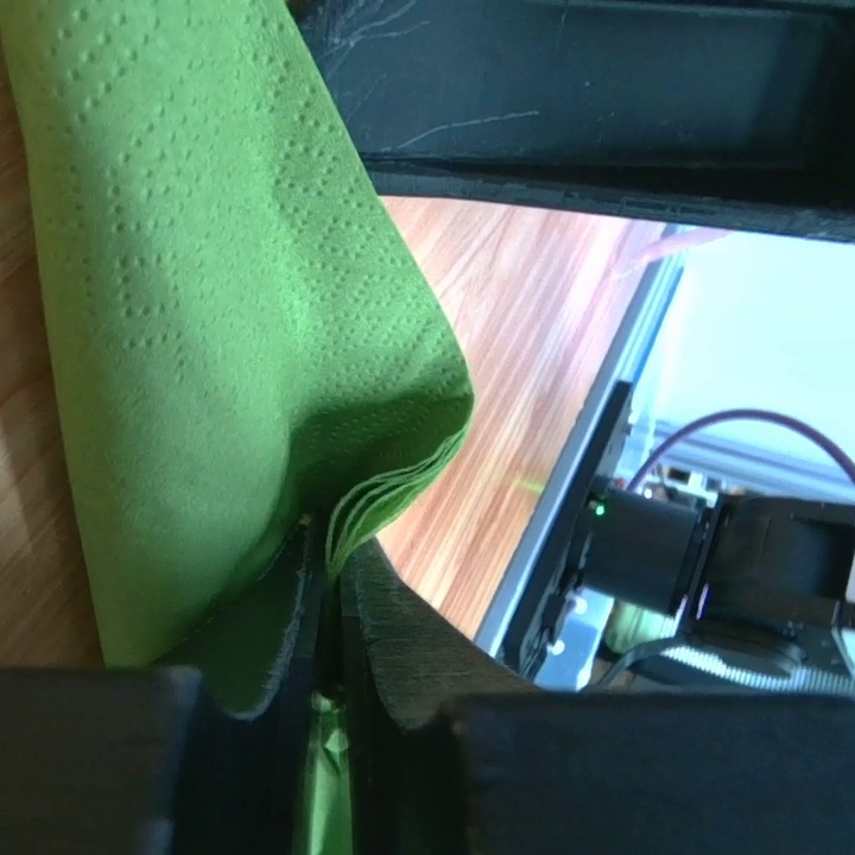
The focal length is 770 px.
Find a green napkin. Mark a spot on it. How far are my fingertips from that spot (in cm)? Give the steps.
Where the fingertips would meet: pixel (330, 533), depth ≈ 14.9 cm
Green napkin: pixel (261, 384), depth ≈ 10.0 cm
Forward = object depth − fingertip depth = 10.0 − 14.9 = -4.9 cm
Right of the fingertips ≈ -0.9 cm
Down from the fingertips ≈ -2.5 cm
Distance = √(forward² + right² + down²) = √((-4.9)² + (-0.9)² + (-2.5)²) = 5.6 cm
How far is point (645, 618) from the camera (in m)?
0.460
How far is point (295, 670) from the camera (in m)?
0.078
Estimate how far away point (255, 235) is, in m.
0.089
